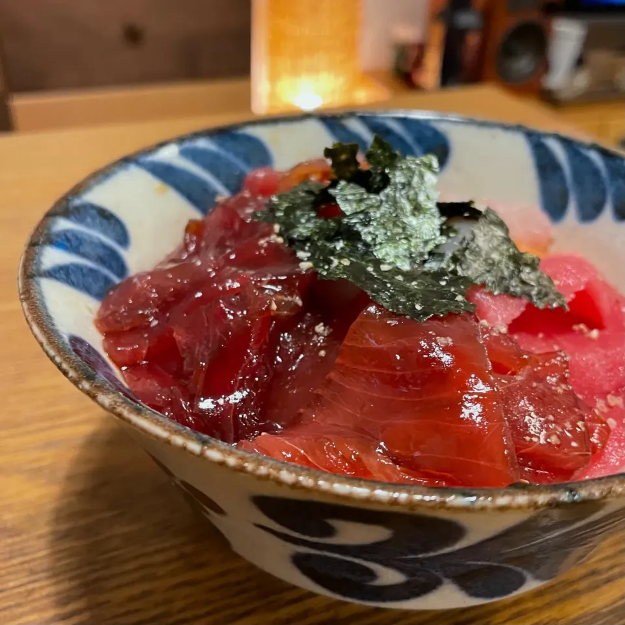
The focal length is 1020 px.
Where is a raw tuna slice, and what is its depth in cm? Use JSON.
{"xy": [422, 398], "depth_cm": 22.4}
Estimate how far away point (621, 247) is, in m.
0.314
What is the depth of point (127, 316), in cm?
25.2
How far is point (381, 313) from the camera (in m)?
0.235
